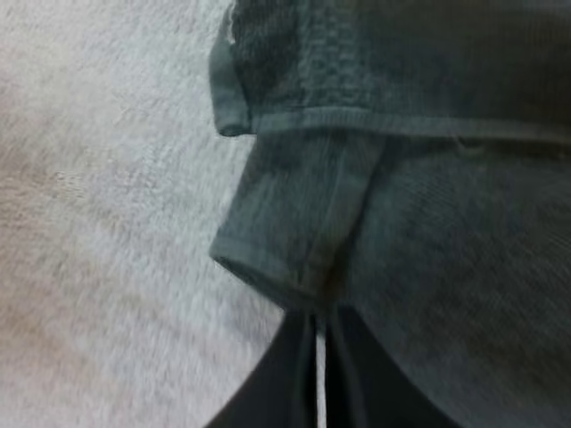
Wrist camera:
Q1. does pixel (171, 193) sit further than 0.5 m away from the lens
Yes or no?
A1. No

Q2. Please estimate how far pixel (311, 180) lies from pixel (171, 193). A rough figure will do.
A2. Approx. 0.09 m

Q3. depth of pixel (228, 300)
A rough figure will do.
A3. Approx. 0.28 m

